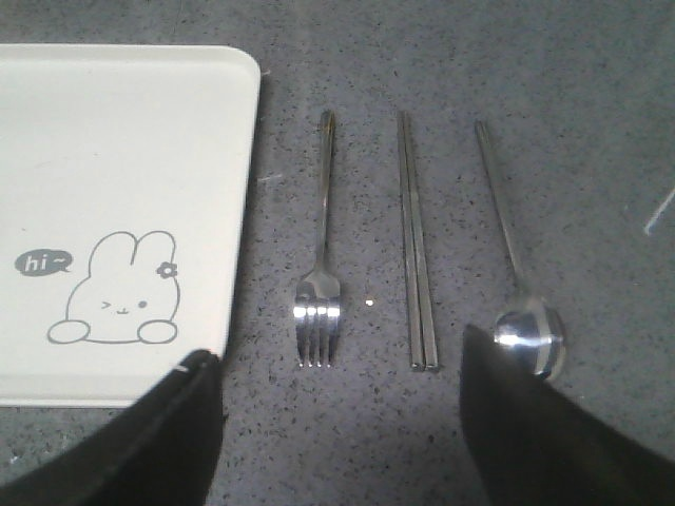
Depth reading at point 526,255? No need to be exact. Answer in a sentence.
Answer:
Point 526,255 sits about 302 millimeters away.
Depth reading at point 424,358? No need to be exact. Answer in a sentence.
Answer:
Point 424,358 sits about 267 millimeters away.
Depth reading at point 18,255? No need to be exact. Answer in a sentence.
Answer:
Point 18,255 sits about 301 millimeters away.
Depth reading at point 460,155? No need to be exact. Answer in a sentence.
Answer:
Point 460,155 sits about 344 millimeters away.
